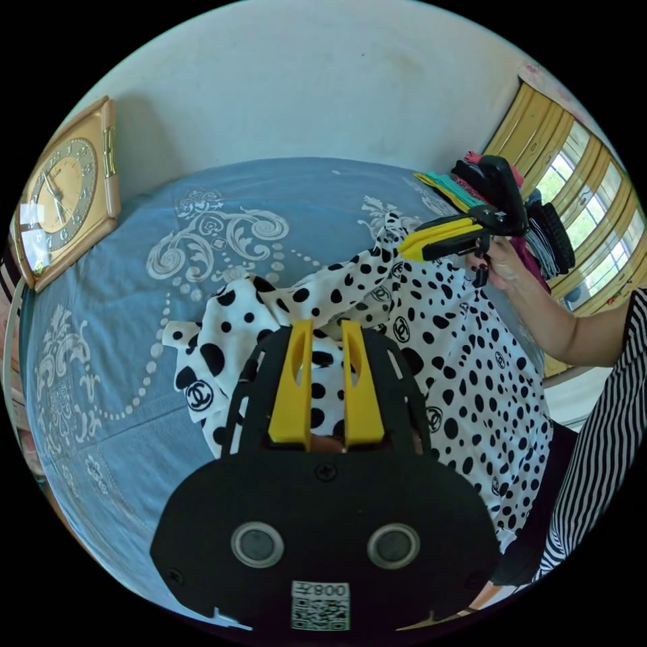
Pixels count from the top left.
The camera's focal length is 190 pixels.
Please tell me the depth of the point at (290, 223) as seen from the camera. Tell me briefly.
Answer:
36.6 cm, roughly.
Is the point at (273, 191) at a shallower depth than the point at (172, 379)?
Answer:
No
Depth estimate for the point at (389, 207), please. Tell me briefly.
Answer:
Maybe 51.3 cm.
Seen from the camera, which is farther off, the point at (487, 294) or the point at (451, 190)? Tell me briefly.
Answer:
The point at (451, 190), by depth.
